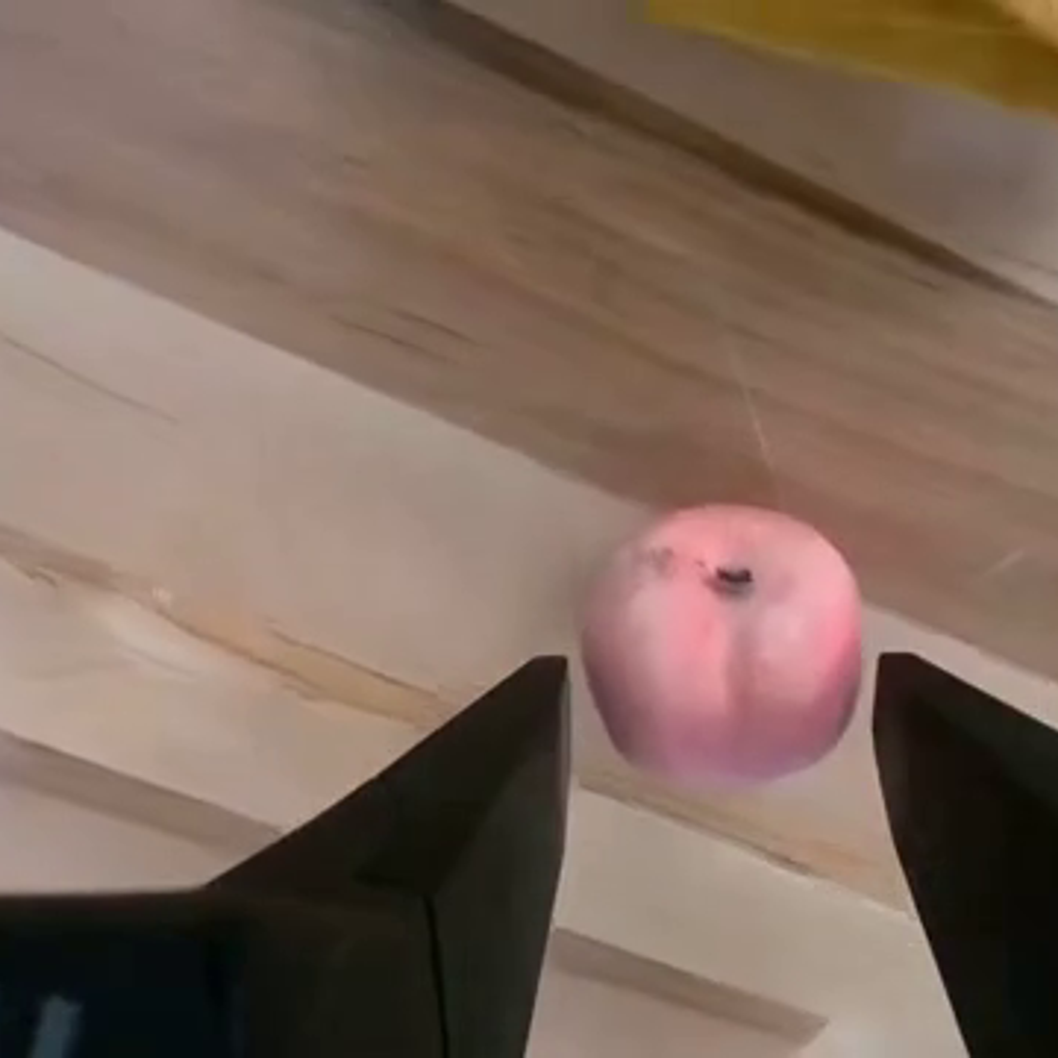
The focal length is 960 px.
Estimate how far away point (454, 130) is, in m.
0.094
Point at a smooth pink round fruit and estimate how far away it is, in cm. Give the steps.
Pixel: (721, 636)
Edges: (721, 506), (721, 783)
Apparent size = 783 - 506 = 277 px
True size ≈ 2.9 cm
Depth = focal length * true size / apparent size = 960 * 2.9 / 277 = 10.1 cm
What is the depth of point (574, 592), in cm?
12.4
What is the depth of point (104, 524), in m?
0.125
